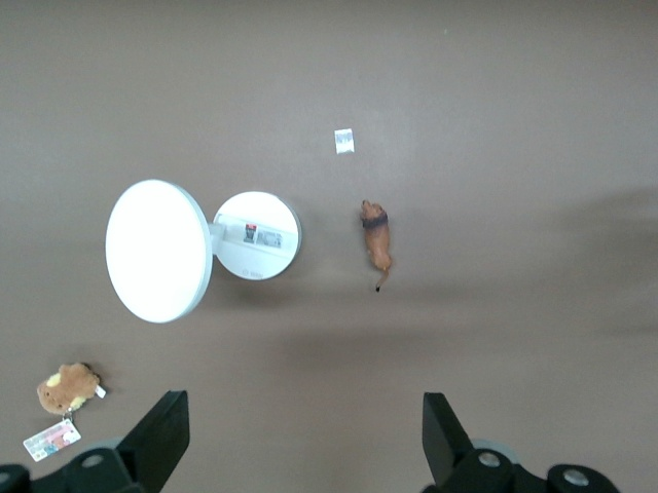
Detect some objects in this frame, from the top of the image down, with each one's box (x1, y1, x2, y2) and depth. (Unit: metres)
- small white sticker: [334, 128, 355, 154], 0.539 m
- white round lamp: [106, 180, 301, 323], 0.324 m
- brown dog figurine: [361, 200, 393, 292], 0.486 m
- brown plush toy: [37, 363, 100, 415], 0.562 m

